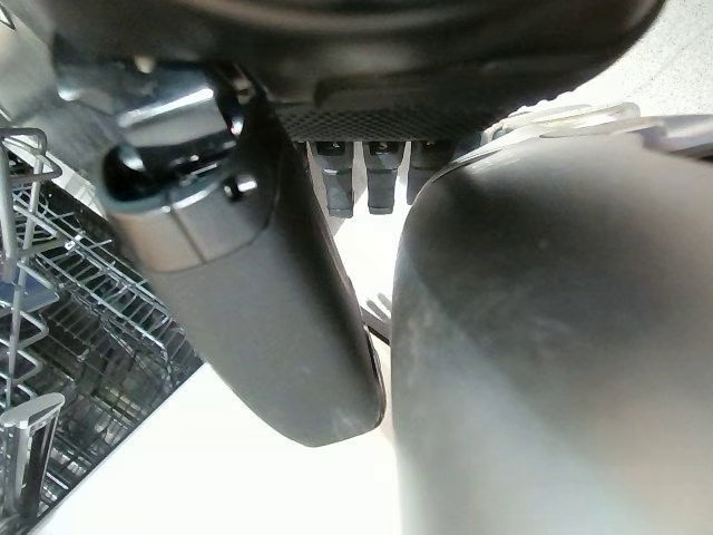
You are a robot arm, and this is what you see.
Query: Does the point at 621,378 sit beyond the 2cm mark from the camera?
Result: yes
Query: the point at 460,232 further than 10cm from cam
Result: no
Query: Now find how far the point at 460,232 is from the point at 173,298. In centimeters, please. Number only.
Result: 5.8
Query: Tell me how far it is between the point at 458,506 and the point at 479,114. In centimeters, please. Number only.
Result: 7.3
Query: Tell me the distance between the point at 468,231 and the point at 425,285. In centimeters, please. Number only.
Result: 1.6
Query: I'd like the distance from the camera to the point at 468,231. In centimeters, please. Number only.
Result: 7.3
